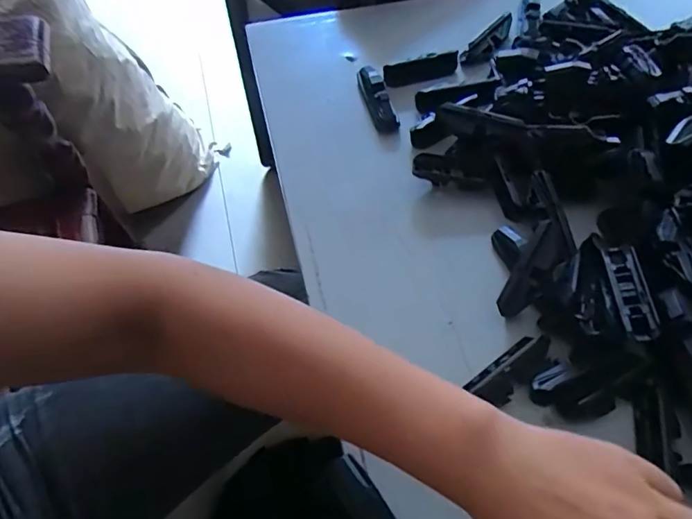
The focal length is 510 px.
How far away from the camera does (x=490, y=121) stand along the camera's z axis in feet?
1.354

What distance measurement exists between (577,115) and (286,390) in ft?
1.015

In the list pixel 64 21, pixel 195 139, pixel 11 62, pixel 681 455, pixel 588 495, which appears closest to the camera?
pixel 588 495

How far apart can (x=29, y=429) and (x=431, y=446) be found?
36.3cm

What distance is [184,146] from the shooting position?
102.2cm

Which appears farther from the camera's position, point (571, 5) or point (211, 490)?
point (211, 490)

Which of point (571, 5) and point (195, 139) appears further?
point (195, 139)

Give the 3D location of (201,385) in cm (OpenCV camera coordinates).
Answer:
(-7.5, 6.6, 26.7)

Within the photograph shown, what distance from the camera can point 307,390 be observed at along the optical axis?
0.867 feet

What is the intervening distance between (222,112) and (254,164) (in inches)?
5.17

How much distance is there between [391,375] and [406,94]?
1.022 feet

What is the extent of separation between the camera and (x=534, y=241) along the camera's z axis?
1.171 ft

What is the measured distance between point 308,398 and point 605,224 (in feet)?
0.941

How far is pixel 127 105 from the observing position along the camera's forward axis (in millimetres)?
864

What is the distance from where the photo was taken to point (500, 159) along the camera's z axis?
40.7 centimetres

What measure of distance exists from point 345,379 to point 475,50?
370mm

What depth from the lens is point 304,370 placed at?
0.856 ft

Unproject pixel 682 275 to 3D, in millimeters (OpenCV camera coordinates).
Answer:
(219, 11, 333)

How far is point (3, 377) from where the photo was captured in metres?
0.225

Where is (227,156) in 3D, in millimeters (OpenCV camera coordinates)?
(-273, -236, 1176)

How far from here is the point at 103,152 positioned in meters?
0.838

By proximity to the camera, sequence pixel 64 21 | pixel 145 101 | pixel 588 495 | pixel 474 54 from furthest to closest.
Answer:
pixel 145 101, pixel 64 21, pixel 474 54, pixel 588 495

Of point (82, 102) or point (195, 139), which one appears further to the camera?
point (195, 139)
